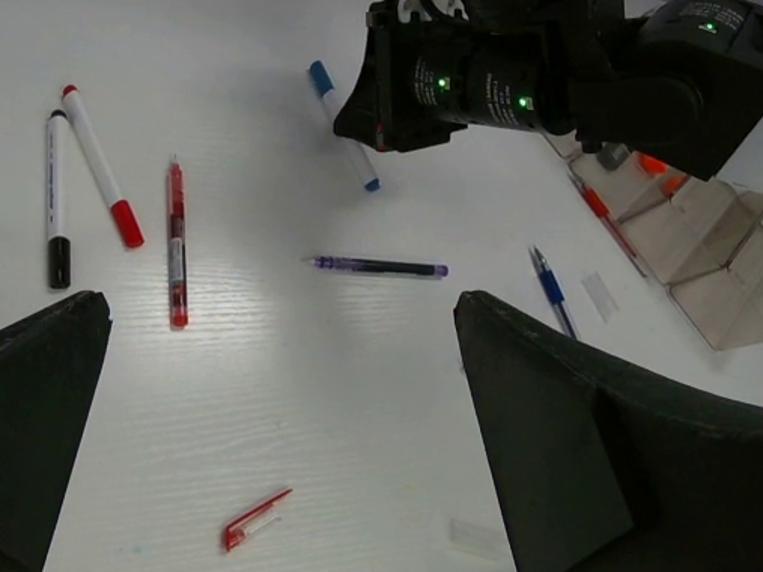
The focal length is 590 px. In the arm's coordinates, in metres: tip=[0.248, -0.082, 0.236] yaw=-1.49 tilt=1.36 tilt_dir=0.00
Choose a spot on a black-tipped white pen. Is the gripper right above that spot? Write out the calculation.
Black-tipped white pen: at (56, 130)
Going straight down, the gripper lands at: (146, 428)
Offset right in the image ~ -0.082 m
Offset up in the image ~ 0.182 m
Image right, in the arm's axes = (cos(yaw), sin(yaw)) = (cos(-1.49), sin(-1.49)) = (0.081, -0.997)
Image up, in the arm's axes = (-sin(yaw), cos(yaw)) = (0.997, 0.081)
Move = offset right * image right + offset up * image up = -0.082 * (0.081, -0.997) + 0.182 * (0.997, 0.081) = (0.175, 0.096) m
Target = tip + move = (0.248, -0.082) + (0.175, 0.096) = (0.423, 0.014) m
Length of the move = sqrt(0.175**2 + 0.096**2) = 0.200 m
Lined up (within 0.02 m)? 0.200 >= 0.02, so no
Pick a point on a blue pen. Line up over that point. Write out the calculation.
Blue pen: at (545, 274)
Going straight down, the gripper lands at: (146, 428)
Offset right in the image ~ 0.325 m
Offset up in the image ~ 0.145 m
Image right, in the arm's axes = (cos(yaw), sin(yaw)) = (cos(-1.49), sin(-1.49)) = (0.081, -0.997)
Image up, in the arm's axes = (-sin(yaw), cos(yaw)) = (0.997, 0.081)
Move = offset right * image right + offset up * image up = 0.325 * (0.081, -0.997) + 0.145 * (0.997, 0.081) = (0.171, -0.312) m
Target = tip + move = (0.248, -0.082) + (0.171, -0.312) = (0.419, -0.394) m
Length of the move = sqrt(0.171**2 + (-0.312)**2) = 0.356 m
Lined up already (within 0.02 m)? 0.356 >= 0.02, so no
